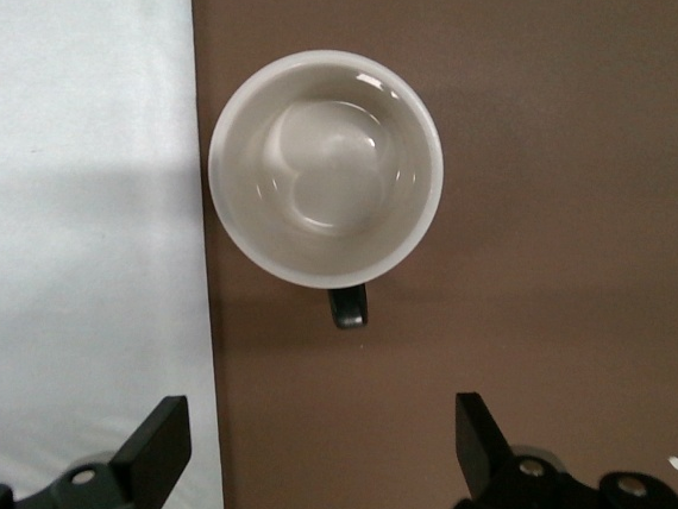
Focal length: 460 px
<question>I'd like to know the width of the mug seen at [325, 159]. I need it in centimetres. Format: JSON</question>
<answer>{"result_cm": 9.9}</answer>
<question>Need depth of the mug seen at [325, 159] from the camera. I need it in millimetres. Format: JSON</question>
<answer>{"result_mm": 269}</answer>
